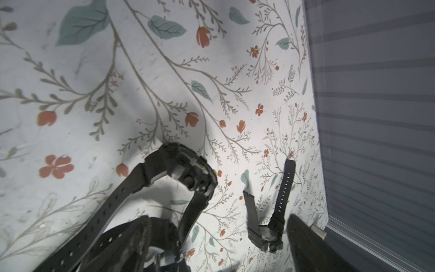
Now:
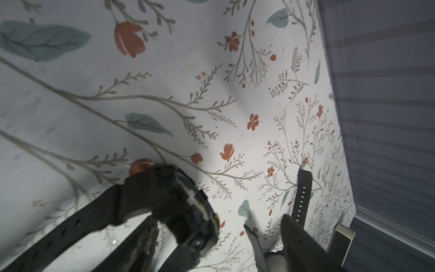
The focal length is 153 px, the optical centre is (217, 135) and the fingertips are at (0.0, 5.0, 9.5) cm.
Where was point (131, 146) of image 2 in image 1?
[190, 102]
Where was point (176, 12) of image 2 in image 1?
[228, 27]
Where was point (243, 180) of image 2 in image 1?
[247, 152]
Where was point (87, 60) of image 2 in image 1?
[181, 43]
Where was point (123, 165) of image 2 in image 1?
[183, 113]
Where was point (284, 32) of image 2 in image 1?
[285, 52]
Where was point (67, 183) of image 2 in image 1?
[154, 114]
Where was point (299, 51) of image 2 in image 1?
[294, 68]
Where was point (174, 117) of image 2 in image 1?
[215, 91]
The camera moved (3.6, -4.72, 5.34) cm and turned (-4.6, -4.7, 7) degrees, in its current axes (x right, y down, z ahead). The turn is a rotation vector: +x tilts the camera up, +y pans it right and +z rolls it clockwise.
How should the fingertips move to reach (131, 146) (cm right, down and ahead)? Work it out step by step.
In image 1: (190, 102)
Lens distortion: small
With the camera's turn undone = (190, 102) rotated by (4.6, 4.7, -7) degrees = (198, 92)
Parallax in x = 198 - 131 = 67 px
Pixels from centre = 198 - 217 = -19 px
Depth = (focal length × move right - pixels from centre × move ahead) / parallax = (153 × 3.6 - (-19) × 5.34) / 67 = (550.8 - (-101.46)) / 67 = 652.26 / 67 = 9.7 cm
Right of the camera = (x - centre x) × depth / focal length = (131 - 217) × 9.7 / 153 = -5.5 cm
Down from the camera = (y - centre y) × depth / focal length = (146 - 135) × 9.7 / 153 = 0.7 cm
From the fingertips = (right, down, depth) - fingertips = (-5.5, 0.7, 9.7) - (0.0, 5.0, 9.5) = (-5.5, -4.3, 0.2) cm
Between the fingers? no
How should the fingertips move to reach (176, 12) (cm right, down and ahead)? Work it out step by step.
In image 1: (228, 27)
Lens distortion: small
With the camera's turn undone = (228, 27) rotated by (4.6, 4.7, -7) degrees = (227, 5)
Parallax in x = 227 - 176 = 51 px
Pixels from centre = 227 - 217 = 10 px
Depth = (focal length × move right - pixels from centre × move ahead) / parallax = (153 × 3.6 - 10 × 5.34) / 51 = (550.8 - 53.4) / 51 = 497.4 / 51 = 9.8 cm
Right of the camera ≈ -2.6 cm
Down from the camera ≈ -7.4 cm
From the fingertips = (right, down, depth) - fingertips = (-2.6, -7.4, 9.8) - (0.0, 5.0, 9.5) = (-2.6, -12.4, 0.3) cm
Between the fingers? no
